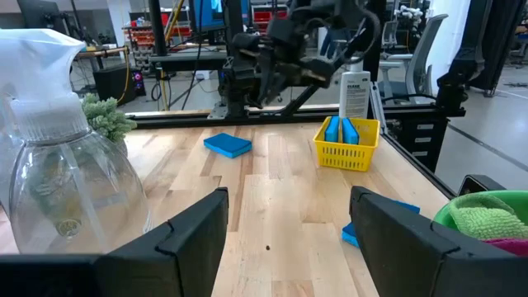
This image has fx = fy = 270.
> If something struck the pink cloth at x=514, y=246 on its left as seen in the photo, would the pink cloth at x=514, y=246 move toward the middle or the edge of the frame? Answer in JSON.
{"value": "the edge"}
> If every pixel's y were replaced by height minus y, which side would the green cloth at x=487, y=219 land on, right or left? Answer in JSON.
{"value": "right"}
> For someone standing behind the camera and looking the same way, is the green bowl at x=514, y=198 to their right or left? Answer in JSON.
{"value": "right"}
